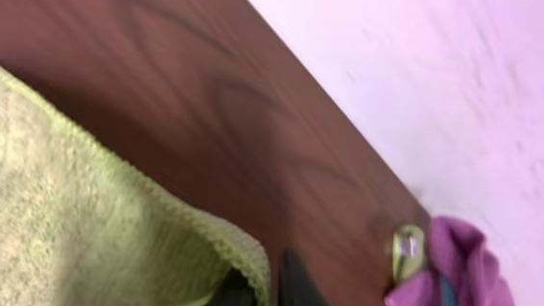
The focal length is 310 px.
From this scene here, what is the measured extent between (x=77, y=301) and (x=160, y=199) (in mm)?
62

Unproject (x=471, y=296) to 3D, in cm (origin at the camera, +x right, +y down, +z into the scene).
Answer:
(19.9, 14.3, 30.7)

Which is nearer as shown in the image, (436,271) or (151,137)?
(151,137)

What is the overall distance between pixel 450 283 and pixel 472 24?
10.40 inches

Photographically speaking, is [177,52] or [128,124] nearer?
[128,124]

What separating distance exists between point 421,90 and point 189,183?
0.272m

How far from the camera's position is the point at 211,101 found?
0.843 ft

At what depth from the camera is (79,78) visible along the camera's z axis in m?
0.195

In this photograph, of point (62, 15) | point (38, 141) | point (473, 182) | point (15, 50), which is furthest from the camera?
point (473, 182)

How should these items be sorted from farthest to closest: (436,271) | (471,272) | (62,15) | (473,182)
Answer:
(473,182), (436,271), (471,272), (62,15)

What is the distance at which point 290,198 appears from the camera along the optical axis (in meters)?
0.291

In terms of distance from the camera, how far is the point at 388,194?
407mm

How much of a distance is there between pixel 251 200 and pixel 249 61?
130mm

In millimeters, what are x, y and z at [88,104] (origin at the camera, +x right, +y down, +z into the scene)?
(-116, -31, 195)

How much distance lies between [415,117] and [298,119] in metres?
0.154

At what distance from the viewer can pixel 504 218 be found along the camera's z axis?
18.26 inches

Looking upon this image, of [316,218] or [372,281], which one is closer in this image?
[316,218]

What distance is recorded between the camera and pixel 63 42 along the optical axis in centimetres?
19.3

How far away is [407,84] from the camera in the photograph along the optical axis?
347 mm

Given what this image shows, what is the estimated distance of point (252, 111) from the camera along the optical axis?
28.4cm

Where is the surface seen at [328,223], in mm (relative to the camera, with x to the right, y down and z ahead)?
(58, 73, 318)

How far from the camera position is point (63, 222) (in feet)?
0.490

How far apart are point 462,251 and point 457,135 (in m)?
0.137
